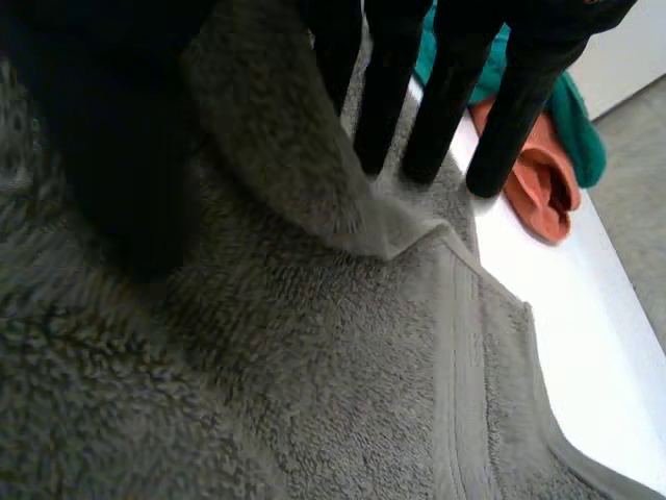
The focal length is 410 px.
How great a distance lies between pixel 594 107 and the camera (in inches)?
28.39

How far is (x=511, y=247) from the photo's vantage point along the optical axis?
0.312 m

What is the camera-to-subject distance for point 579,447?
9.18 inches

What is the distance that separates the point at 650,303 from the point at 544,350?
1.301 feet

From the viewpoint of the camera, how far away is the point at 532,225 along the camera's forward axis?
0.346m

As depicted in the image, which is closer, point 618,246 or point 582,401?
point 582,401

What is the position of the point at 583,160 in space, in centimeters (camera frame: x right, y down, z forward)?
(25.8, -8.7, 41.4)

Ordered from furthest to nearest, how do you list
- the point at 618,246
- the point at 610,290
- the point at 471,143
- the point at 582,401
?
the point at 618,246 > the point at 610,290 > the point at 471,143 > the point at 582,401

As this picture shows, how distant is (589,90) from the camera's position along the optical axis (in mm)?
706

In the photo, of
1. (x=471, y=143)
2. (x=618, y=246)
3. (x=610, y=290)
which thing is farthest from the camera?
(x=618, y=246)

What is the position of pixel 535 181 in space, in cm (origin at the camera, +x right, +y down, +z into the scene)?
(17.4, -5.5, 34.5)

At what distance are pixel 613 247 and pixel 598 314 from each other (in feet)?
0.964

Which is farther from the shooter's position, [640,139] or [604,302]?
[640,139]

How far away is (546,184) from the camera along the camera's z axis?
35.4 cm

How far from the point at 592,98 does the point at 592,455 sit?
0.682m

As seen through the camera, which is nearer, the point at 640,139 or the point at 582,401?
the point at 582,401

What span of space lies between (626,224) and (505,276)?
47.2 cm

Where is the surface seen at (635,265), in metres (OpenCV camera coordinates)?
(0.434, 0.026, 0.575)

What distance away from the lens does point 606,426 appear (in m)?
0.271

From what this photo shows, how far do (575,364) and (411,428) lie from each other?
0.203 metres

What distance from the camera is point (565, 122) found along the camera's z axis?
39.3cm

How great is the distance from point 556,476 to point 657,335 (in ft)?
1.531

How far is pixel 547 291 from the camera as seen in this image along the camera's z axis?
0.320 metres
